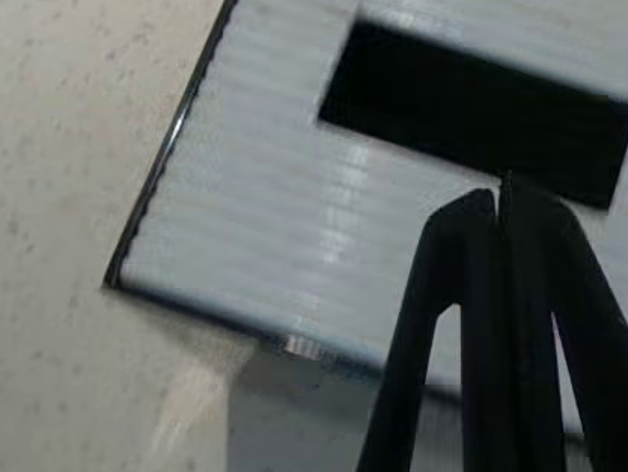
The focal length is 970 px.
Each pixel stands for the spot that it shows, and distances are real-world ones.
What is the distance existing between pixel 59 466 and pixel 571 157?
0.225m

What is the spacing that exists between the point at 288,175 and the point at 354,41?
0.036m

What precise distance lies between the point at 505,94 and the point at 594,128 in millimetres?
22

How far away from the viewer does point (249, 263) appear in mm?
210

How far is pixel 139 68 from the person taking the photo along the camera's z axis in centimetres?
39.0

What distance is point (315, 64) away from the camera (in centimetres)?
22.2

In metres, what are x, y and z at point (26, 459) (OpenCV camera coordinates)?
(-0.100, 0.079, 0.353)

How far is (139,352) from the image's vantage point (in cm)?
35.9

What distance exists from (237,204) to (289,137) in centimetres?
1.9

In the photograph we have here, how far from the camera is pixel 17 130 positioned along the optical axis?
1.272 feet

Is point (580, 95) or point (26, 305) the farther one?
point (26, 305)

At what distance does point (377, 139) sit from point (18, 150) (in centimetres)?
21.0

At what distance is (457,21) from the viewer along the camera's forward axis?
0.221 metres

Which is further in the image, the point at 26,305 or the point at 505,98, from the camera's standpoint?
the point at 26,305

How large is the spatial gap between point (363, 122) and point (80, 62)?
0.206 meters

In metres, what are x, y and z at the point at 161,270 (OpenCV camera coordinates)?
(-0.031, 0.007, 0.211)

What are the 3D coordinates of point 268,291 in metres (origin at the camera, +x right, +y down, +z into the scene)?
(-0.009, 0.012, 0.208)

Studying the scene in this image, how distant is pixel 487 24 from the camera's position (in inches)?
8.67

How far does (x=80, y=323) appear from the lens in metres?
0.364

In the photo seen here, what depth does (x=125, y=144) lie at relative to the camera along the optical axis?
0.382 m
